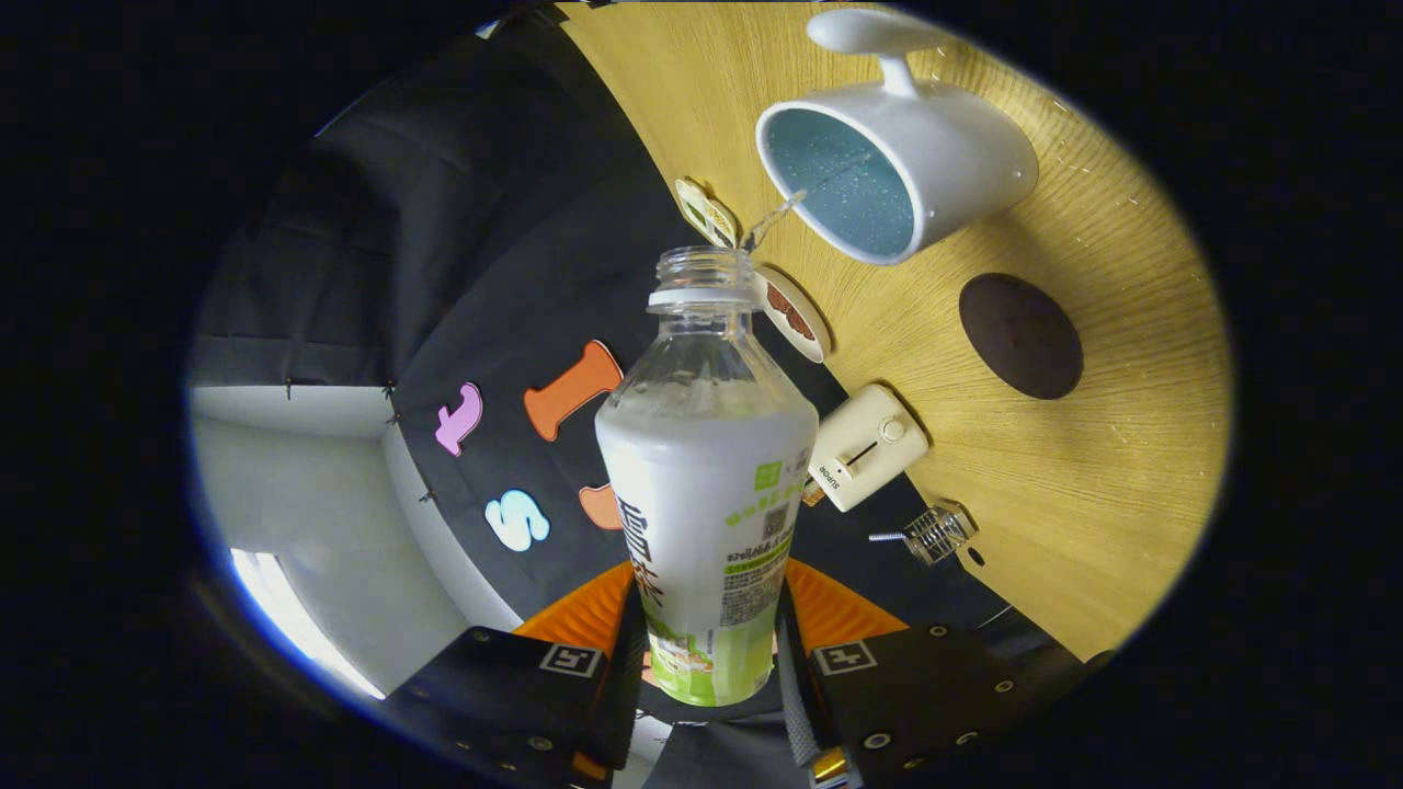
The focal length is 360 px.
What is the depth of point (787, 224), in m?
0.343
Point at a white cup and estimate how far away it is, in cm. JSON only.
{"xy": [893, 204], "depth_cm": 10.5}
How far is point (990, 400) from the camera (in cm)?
24.5
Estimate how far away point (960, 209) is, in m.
0.069
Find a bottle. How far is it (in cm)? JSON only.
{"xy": [704, 420], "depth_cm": 7.8}
